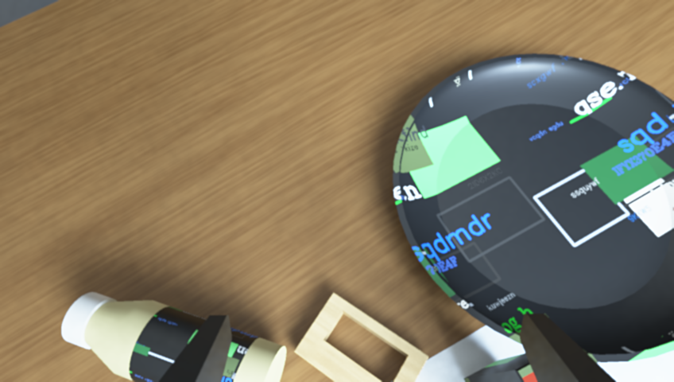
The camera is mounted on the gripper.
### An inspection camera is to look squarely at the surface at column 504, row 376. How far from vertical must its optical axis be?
90 deg.

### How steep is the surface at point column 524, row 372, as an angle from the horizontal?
2 deg.

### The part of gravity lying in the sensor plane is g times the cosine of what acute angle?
64 deg.

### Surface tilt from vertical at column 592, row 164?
90 deg.

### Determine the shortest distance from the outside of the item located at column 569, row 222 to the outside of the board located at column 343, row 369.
3.4 centimetres.

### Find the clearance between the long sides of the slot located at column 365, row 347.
2.1 centimetres.

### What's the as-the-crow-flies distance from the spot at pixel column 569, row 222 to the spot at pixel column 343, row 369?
17.8 centimetres.

